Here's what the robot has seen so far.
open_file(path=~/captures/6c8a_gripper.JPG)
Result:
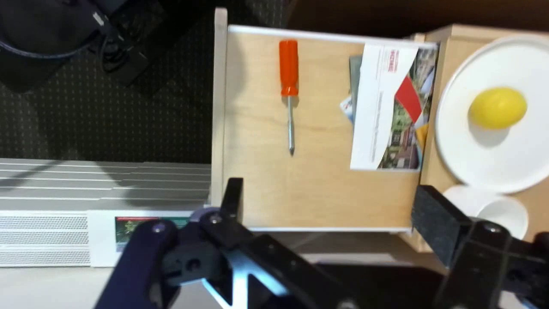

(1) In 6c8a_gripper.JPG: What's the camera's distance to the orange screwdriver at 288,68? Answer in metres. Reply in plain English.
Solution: About 0.504 metres from the camera.
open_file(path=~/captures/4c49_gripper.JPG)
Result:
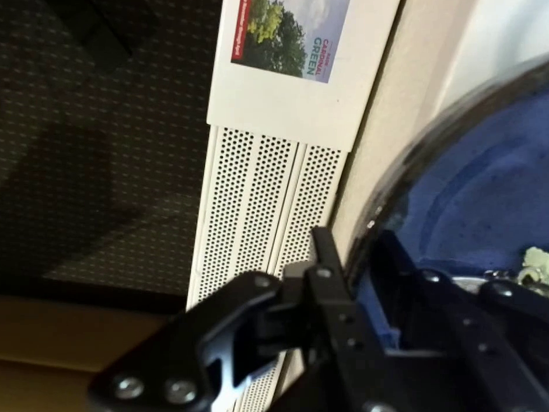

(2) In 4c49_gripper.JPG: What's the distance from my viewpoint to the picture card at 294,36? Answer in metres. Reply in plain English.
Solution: The depth is 0.318 metres.
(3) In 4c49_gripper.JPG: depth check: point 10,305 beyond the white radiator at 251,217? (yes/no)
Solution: yes
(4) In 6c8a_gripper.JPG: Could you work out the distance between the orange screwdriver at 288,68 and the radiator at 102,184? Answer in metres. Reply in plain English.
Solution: roughly 0.563 metres
